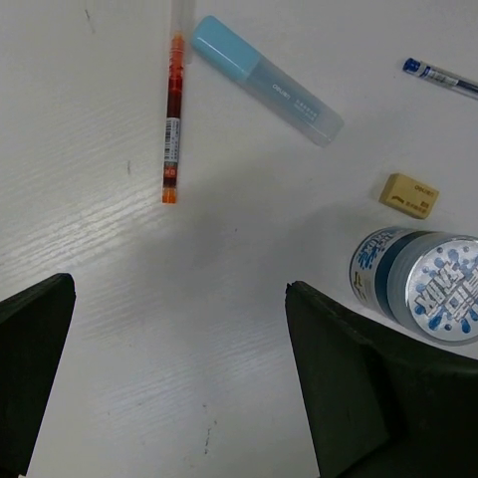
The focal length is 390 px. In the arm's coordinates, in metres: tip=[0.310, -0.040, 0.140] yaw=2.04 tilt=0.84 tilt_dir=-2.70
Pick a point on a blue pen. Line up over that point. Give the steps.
Blue pen: pixel (426, 72)
Where the gripper would land: (179, 258)
Gap right in the image: about 0.171 m
Gap up in the image: about 0.131 m
Image right, in the arm's axes = (cos(yaw), sin(yaw)) = (cos(2.04), sin(2.04)) = (-0.452, 0.892)
Image up, in the arm's axes = (-sin(yaw), cos(yaw)) = (-0.892, -0.452)
Move = gap right * image right + gap up * image up = 0.171 * (-0.452, 0.892) + 0.131 * (-0.892, -0.452) = (-0.194, 0.093) m
Goal = tip + move = (0.310, -0.040) + (-0.194, 0.093) = (0.116, 0.053) m
Distance to move = sqrt((-0.194)^2 + 0.093^2) = 0.215 m
Lined up to begin with (within 0.02 m)? 0.215 >= 0.02, so no
